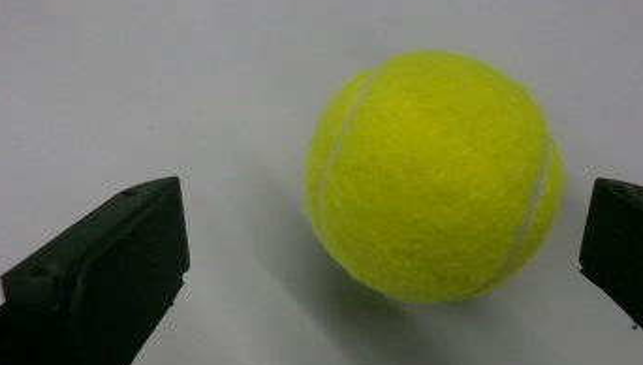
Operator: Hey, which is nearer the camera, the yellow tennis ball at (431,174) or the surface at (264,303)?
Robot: the yellow tennis ball at (431,174)
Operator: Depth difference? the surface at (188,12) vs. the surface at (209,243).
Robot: 3.3 centimeters
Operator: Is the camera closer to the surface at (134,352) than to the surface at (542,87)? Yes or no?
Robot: yes
